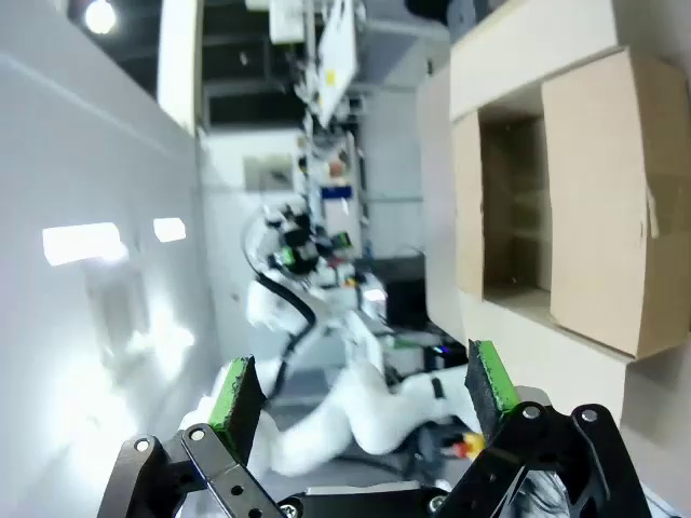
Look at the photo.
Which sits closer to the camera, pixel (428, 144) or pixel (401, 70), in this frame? Pixel (428, 144)
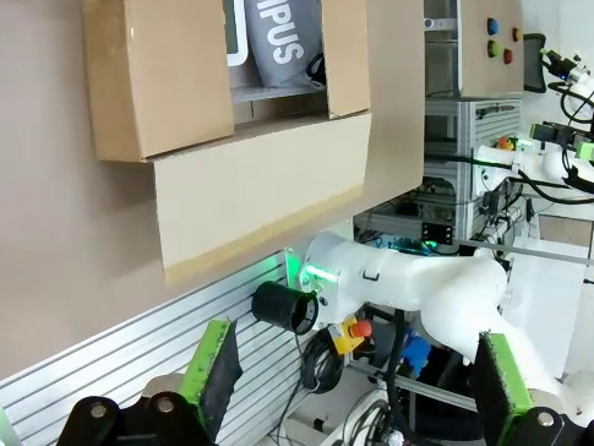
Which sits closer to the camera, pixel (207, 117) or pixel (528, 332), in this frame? Pixel (207, 117)
